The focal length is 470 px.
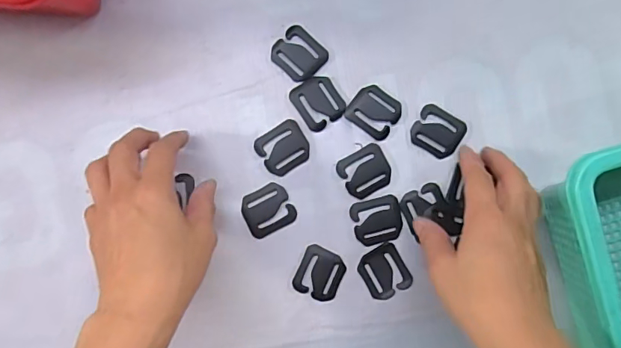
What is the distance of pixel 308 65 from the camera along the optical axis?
1.215 feet

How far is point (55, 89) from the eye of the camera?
0.36 meters

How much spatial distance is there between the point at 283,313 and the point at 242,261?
5.2cm

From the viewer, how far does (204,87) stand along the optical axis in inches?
14.48

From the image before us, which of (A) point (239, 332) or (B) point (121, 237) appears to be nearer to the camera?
(B) point (121, 237)

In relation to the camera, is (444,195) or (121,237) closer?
(121,237)

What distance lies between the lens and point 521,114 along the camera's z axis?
1.226 ft

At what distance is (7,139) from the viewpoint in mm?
362

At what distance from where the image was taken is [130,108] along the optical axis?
0.37 metres

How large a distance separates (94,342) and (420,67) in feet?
0.97

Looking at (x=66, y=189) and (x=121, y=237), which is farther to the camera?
(x=66, y=189)

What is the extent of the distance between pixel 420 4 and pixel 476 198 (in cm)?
16.8

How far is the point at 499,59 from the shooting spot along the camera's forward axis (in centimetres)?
37.6

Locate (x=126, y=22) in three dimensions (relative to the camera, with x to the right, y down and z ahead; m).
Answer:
(-0.142, -0.118, 0.363)

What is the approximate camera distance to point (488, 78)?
0.38m

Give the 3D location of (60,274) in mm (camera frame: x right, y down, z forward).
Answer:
(-201, 81, 379)

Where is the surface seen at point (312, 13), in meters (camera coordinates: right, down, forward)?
(0.001, -0.127, 0.371)

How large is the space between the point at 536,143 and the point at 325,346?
0.758 ft

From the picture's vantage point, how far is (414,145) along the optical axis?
0.37 meters

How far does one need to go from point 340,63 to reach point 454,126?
0.10m

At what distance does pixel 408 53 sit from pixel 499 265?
0.18 metres
